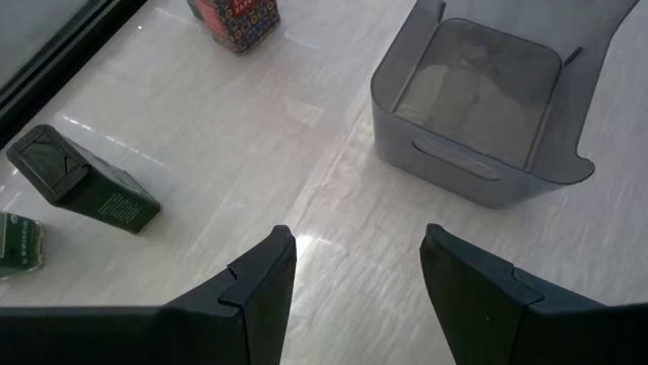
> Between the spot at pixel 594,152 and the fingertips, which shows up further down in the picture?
the fingertips
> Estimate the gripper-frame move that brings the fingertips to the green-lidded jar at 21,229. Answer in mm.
left by 244 millimetres / down by 61 millimetres / forward by 124 millimetres
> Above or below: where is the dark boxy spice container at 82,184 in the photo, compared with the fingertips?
above
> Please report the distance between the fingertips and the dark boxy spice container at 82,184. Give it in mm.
182 millimetres
